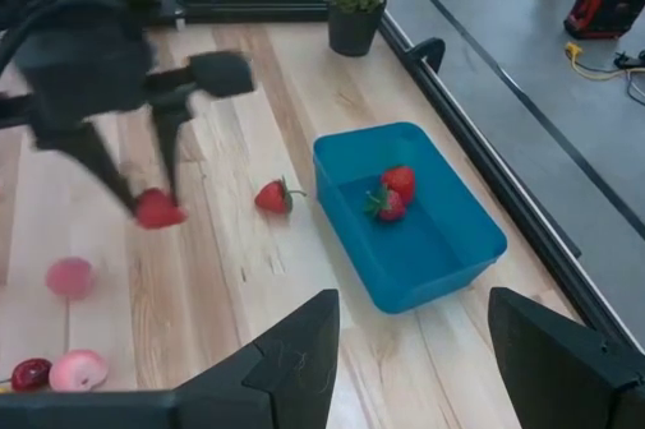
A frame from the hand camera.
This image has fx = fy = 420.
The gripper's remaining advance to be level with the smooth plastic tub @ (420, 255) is 11.8 inches.
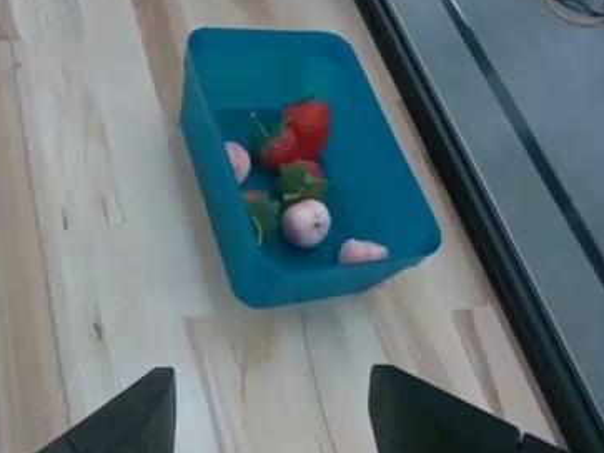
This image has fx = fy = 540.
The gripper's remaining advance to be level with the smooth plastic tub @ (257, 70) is 13.1 inches.
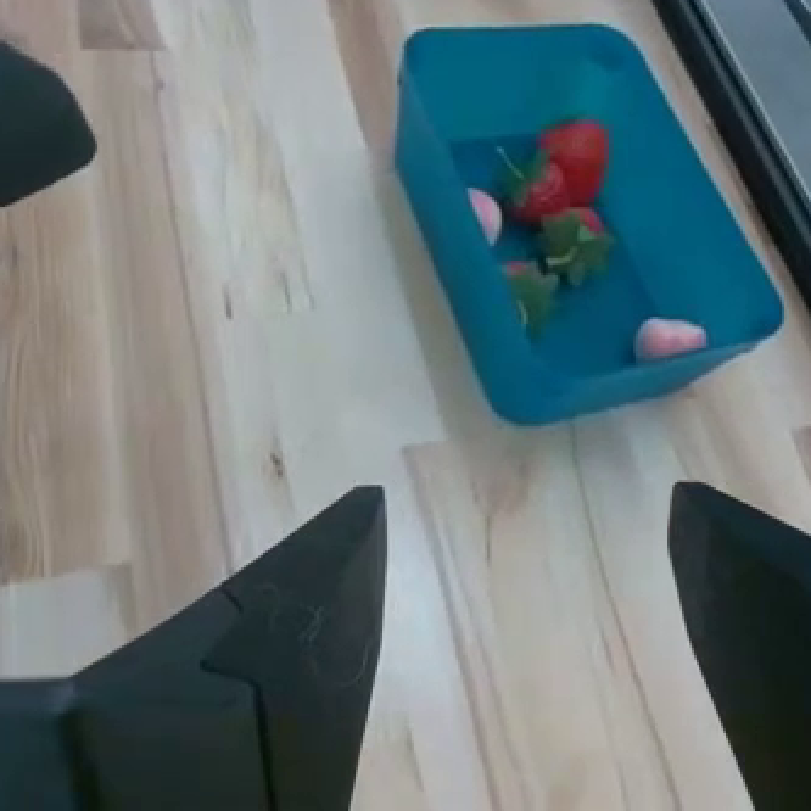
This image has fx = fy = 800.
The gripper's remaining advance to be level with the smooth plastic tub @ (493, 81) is 13.1 inches.
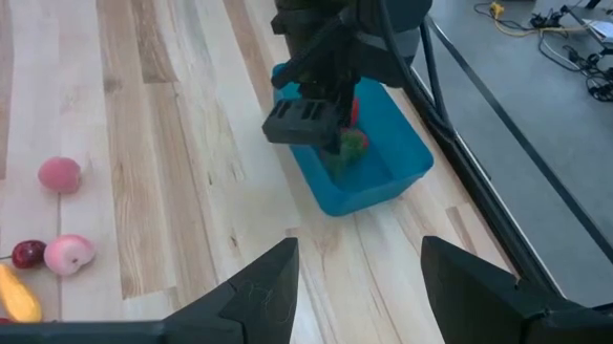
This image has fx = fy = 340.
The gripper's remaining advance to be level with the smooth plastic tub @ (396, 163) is 12.1 inches.
